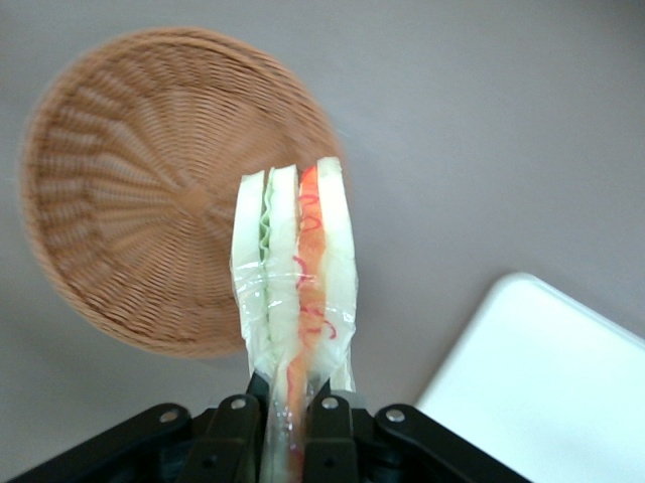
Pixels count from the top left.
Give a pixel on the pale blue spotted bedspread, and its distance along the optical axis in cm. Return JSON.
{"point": null, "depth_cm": null}
Which one is closer up, the sandwich or point column 350, row 391? Return JSON.
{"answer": "point column 350, row 391"}
Locate the empty basket with one point. Return JSON.
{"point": [130, 211]}
Estimate depth: point column 210, row 349. I need it in cm. Return JSON.
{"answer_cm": 37.3}
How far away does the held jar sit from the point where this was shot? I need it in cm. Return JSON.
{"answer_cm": null}
